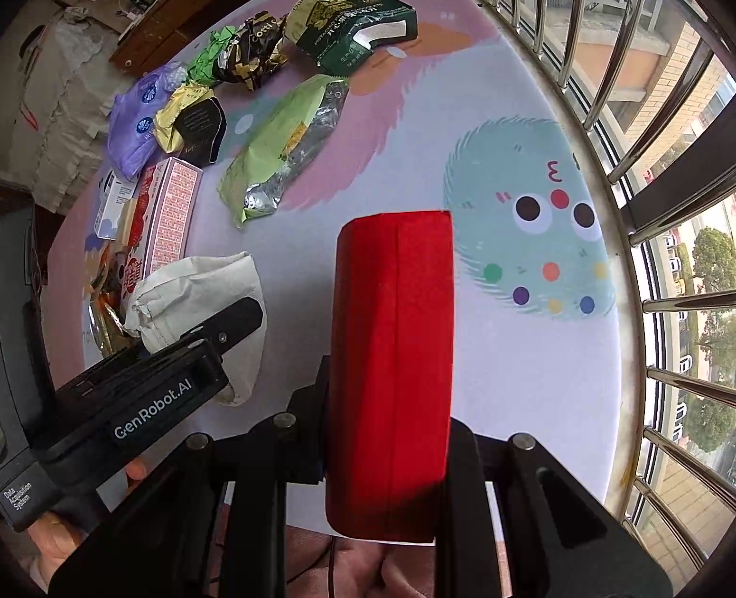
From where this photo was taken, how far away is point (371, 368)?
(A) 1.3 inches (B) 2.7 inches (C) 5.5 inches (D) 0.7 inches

(B) 2.7 inches

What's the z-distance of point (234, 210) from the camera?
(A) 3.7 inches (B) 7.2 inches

(B) 7.2 inches

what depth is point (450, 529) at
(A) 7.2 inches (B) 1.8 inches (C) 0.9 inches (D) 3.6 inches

(B) 1.8 inches

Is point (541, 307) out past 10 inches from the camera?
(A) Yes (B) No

(B) No

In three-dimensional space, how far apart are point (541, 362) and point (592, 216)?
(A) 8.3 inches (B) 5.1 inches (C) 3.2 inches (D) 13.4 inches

(C) 3.2 inches

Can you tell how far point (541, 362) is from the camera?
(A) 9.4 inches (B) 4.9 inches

(B) 4.9 inches

